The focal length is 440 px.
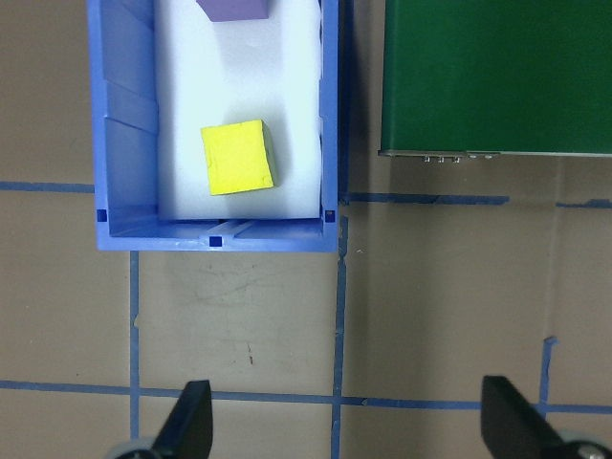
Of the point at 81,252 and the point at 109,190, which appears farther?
the point at 81,252

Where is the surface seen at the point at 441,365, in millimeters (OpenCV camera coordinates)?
(153, 158, 515)

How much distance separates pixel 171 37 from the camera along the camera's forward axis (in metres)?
0.458

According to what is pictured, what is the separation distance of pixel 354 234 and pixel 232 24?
10.14 inches

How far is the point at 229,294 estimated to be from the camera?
51.6 cm

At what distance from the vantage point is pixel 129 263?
1.697 ft

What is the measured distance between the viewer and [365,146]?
493mm

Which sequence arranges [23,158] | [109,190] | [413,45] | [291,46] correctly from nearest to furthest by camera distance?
1. [109,190]
2. [413,45]
3. [291,46]
4. [23,158]

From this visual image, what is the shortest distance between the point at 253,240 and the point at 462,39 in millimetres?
268

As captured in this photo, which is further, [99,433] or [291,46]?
[99,433]

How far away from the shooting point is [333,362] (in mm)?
519

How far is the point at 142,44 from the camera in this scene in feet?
1.420

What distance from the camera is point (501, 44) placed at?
0.410 m

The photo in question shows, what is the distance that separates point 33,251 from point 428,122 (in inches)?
18.36

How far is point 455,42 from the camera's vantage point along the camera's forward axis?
0.411m

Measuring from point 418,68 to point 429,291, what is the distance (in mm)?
243

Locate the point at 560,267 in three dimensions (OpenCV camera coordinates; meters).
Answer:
(0.283, 0.042, 0.498)

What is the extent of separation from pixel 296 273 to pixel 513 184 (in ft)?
0.859

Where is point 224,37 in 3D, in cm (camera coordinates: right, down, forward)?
(-8.8, -19.8, 45.6)

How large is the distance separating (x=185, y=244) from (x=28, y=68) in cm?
31.6

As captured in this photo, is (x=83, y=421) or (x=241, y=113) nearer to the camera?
(x=241, y=113)

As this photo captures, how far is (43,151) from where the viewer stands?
508 mm

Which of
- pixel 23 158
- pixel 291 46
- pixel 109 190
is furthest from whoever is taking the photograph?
pixel 23 158
